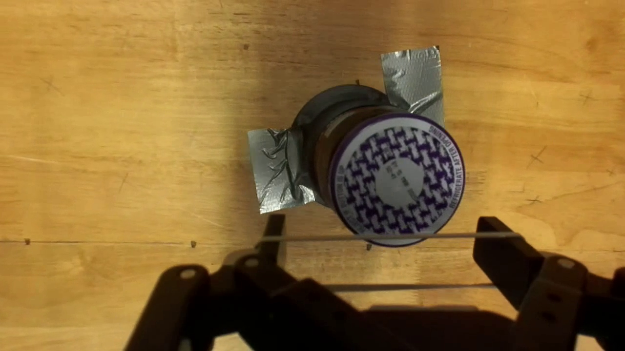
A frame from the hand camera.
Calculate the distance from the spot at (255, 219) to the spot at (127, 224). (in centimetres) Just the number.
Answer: 10.6
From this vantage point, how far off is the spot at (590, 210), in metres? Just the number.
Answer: 0.329
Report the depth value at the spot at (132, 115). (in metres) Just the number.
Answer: 0.282
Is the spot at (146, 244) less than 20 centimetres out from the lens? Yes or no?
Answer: no
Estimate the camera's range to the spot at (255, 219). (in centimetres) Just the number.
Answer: 30.7
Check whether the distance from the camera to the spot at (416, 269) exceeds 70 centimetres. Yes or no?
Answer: no
